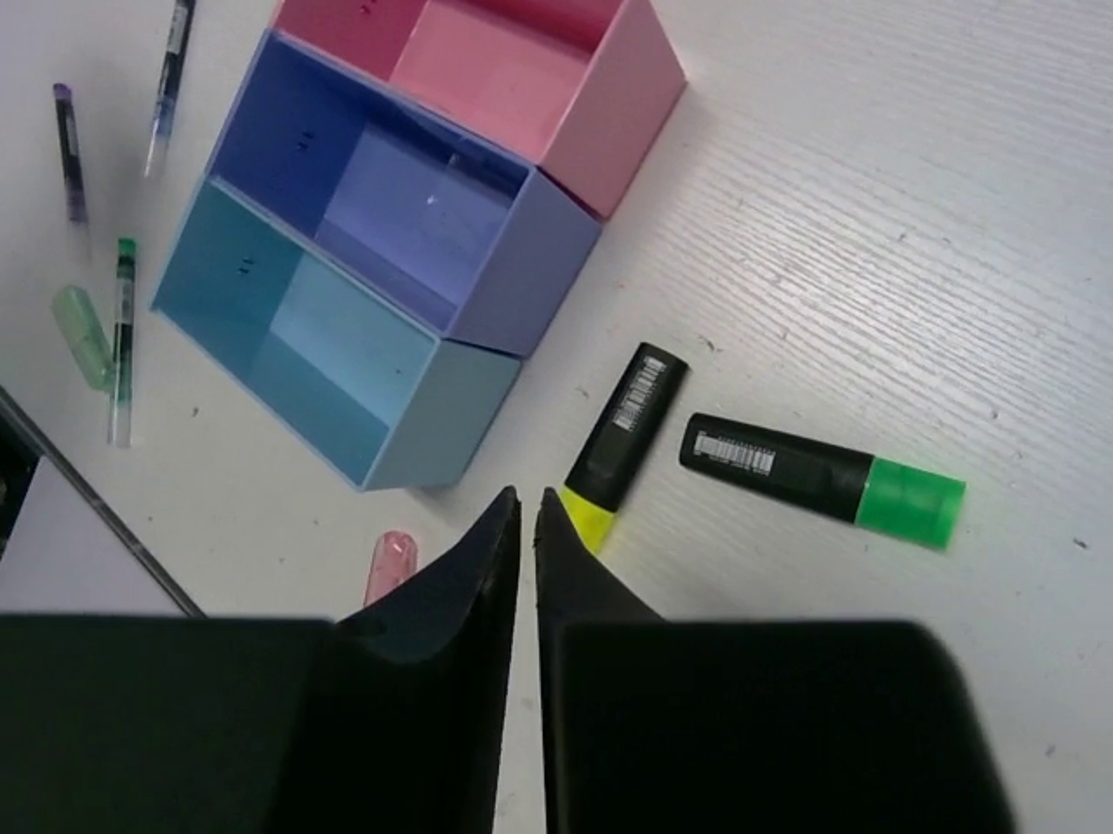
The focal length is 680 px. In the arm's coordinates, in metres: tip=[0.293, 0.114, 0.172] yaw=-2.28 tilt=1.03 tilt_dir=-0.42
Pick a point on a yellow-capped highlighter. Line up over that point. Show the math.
Yellow-capped highlighter: at (619, 442)
Where the gripper would land: (700, 492)
Offset right in the picture ~ -0.032 m
Offset up in the picture ~ 0.022 m
Picture right, in the arm's axes = (cos(yaw), sin(yaw)) = (cos(-2.28), sin(-2.28)) = (-0.651, -0.759)
Picture up, in the arm's axes = (-sin(yaw), cos(yaw)) = (0.759, -0.651)
Move = offset right * picture right + offset up * picture up = -0.032 * (-0.651, -0.759) + 0.022 * (0.759, -0.651) = (0.038, 0.010) m
Goal = tip + move = (0.293, 0.114) + (0.038, 0.010) = (0.331, 0.124) m
Distance to move = sqrt(0.038**2 + 0.010**2) = 0.039 m
Lined up before the move (within 0.02 m)? 0.039 >= 0.02, so no
